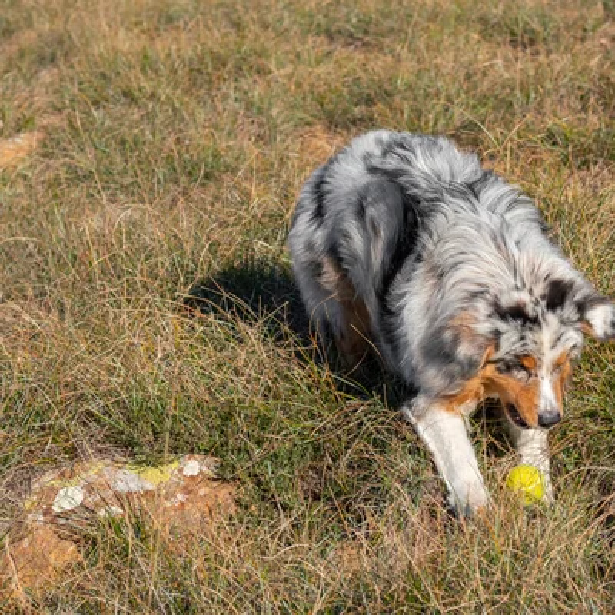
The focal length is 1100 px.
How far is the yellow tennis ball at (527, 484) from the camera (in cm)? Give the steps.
Edge pixels: (505, 484), (545, 484)
Physical span ~ 14.7 cm
Span in pixels = 545 - 505 = 40 px
Depth = focal length * physical span / span in pixels = 1100 * 14.7 / 40 = 404.2 cm
